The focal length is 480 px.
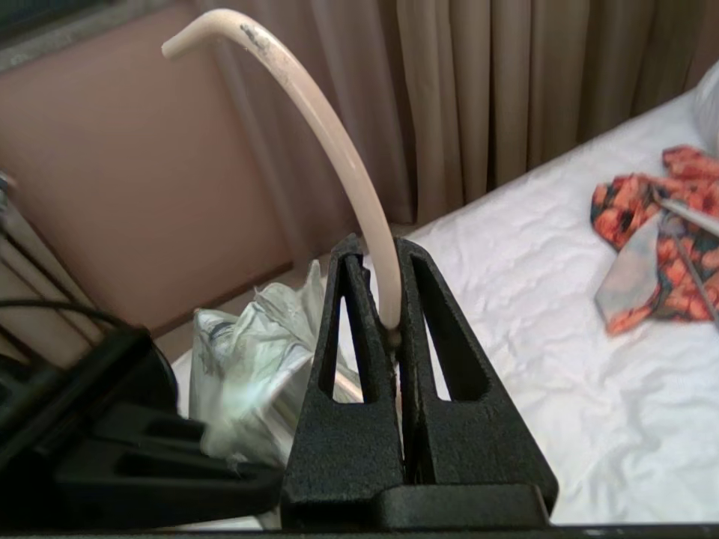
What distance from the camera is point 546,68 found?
5.626ft

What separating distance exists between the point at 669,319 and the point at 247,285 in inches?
62.01

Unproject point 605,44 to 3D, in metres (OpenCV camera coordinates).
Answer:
(0.874, -0.802, 1.724)

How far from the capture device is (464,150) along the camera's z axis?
1810mm

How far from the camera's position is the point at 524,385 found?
0.804m

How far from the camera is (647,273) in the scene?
0.866m

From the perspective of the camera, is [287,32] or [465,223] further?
[287,32]

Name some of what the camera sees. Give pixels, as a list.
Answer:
- hanger [328, 127]

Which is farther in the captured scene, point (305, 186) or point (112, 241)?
point (305, 186)

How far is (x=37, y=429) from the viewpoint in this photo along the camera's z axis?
15.1 cm

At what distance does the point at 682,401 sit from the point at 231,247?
61.82 inches

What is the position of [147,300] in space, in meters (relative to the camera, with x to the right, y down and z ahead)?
(-0.828, 0.122, 1.845)

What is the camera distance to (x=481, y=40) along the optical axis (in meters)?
1.593

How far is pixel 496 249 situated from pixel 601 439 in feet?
1.403

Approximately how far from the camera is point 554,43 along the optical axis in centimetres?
168.1

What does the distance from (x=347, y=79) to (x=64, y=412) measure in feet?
5.561

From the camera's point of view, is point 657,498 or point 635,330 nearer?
point 657,498

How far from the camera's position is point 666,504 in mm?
643
